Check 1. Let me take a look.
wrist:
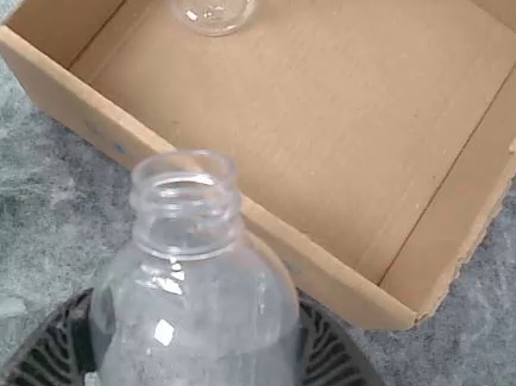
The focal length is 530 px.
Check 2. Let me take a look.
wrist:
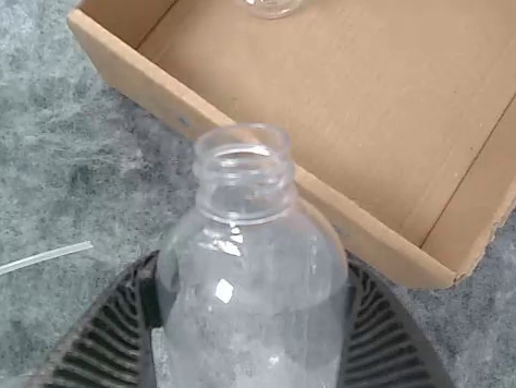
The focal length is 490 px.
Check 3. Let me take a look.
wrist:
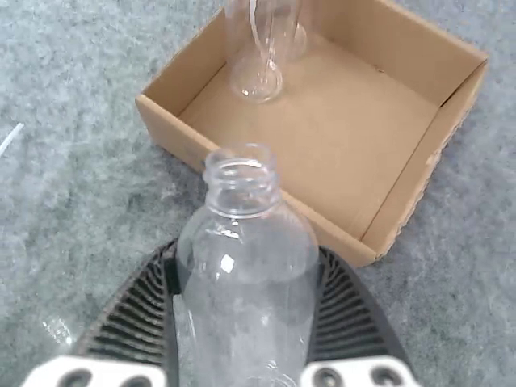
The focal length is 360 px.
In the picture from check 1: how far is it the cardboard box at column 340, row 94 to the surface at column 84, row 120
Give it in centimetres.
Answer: 11.0 cm
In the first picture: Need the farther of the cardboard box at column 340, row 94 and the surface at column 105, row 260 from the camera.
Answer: the cardboard box at column 340, row 94
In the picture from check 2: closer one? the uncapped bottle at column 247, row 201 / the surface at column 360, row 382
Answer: the surface at column 360, row 382
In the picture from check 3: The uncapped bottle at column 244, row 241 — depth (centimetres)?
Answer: 11.0 cm
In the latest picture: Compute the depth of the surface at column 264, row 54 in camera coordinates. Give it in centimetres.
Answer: 27.4 cm
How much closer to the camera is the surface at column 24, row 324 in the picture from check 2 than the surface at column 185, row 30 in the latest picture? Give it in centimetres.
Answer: 9.4 cm
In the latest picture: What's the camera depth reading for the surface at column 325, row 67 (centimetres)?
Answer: 28.7 cm
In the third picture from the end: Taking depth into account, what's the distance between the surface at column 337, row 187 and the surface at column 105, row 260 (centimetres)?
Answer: 9.8 cm
